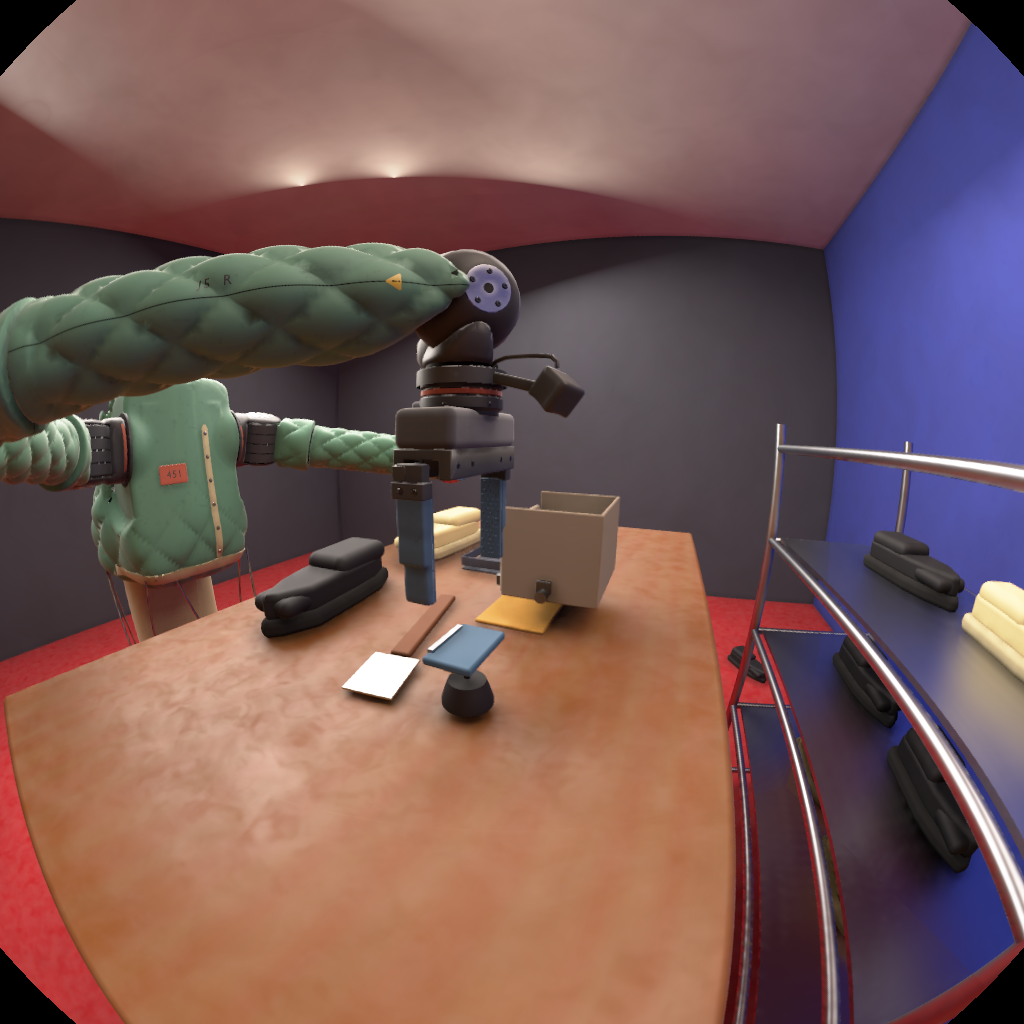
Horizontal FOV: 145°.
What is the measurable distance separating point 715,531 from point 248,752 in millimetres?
2800

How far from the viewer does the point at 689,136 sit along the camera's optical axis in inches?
46.69

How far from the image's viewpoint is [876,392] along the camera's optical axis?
1.50m

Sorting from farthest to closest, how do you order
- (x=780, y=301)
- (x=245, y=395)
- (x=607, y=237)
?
1. (x=245, y=395)
2. (x=607, y=237)
3. (x=780, y=301)

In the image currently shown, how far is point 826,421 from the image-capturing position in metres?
2.11

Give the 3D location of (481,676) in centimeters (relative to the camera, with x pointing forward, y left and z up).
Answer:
(35.4, 2.8, -15.3)

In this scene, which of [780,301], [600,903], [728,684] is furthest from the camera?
[780,301]

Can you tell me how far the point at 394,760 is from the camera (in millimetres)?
278

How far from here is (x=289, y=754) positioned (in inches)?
10.35

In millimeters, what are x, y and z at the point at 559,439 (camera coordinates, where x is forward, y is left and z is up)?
(2840, -338, 516)

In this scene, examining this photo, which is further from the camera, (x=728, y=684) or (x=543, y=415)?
(x=543, y=415)

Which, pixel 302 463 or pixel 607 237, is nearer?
pixel 302 463

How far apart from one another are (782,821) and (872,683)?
334 mm

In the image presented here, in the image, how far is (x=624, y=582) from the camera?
0.70 meters

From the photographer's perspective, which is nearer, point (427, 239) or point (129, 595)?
point (129, 595)

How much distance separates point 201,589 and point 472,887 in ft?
3.67

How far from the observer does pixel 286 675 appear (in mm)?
377

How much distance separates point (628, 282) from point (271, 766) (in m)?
3.03

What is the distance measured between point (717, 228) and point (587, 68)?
63.17 inches

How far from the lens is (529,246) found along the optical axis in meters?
2.65

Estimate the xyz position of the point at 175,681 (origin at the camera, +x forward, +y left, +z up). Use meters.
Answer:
(0.317, 0.379, -0.191)

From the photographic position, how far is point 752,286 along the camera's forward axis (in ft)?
6.99

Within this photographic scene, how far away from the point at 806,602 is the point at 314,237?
14.570 ft
